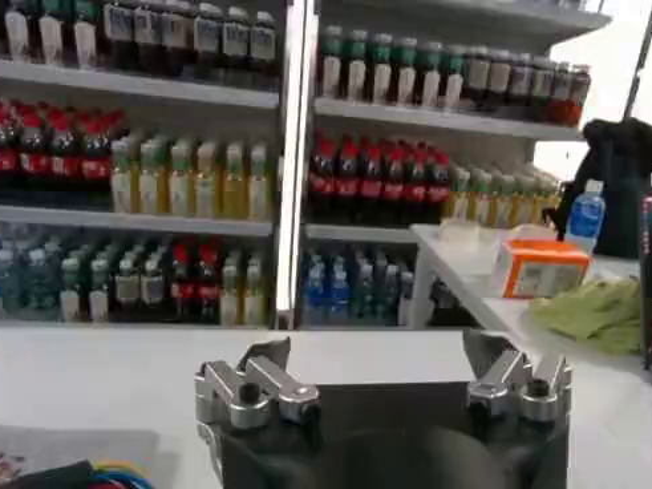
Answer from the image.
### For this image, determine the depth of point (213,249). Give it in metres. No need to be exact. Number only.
1.38

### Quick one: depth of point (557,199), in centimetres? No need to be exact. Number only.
138

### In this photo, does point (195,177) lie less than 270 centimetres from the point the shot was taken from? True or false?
true

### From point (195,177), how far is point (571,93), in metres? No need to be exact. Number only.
1.16

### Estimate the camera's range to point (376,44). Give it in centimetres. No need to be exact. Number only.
123

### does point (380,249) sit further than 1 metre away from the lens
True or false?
true

